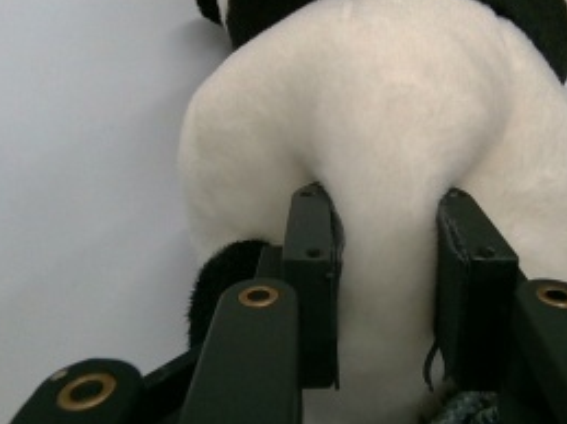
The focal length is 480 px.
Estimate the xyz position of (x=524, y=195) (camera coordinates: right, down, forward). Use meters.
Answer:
(0.049, -0.003, 0.091)

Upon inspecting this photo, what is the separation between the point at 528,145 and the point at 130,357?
0.438 feet

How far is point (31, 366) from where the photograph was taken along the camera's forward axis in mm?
151

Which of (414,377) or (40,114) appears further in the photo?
(40,114)

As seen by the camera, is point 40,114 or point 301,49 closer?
point 301,49

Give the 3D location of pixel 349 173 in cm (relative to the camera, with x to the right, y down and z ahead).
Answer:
(1.3, -0.7, 8.8)

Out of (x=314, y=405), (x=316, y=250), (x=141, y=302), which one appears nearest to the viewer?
(x=316, y=250)

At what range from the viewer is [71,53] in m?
0.218

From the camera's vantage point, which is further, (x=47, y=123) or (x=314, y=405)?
(x=47, y=123)

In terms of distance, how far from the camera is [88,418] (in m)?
0.056

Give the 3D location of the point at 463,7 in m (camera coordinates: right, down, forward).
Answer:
(0.040, -0.046, 0.101)

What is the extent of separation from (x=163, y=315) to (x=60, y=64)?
0.399 ft

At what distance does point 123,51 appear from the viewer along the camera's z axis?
22.7cm

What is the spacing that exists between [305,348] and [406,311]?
0.072 ft

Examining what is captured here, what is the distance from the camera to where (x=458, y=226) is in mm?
79

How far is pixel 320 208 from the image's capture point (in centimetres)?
9.0

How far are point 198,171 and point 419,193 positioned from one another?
0.051m

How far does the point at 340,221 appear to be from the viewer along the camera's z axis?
90 millimetres

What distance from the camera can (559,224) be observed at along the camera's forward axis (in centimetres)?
9.0

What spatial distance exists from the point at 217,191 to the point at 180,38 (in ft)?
0.516

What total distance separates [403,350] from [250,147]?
0.052 m

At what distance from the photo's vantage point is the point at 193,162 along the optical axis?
0.364 feet

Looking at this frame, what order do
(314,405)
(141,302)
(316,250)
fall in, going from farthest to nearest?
(141,302) → (314,405) → (316,250)
